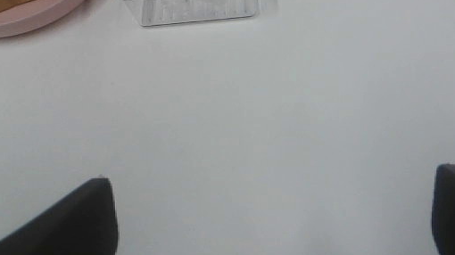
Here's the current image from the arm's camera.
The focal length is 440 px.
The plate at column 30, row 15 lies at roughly 0.43 m from the camera.
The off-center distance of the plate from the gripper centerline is 0.22 m to the left.
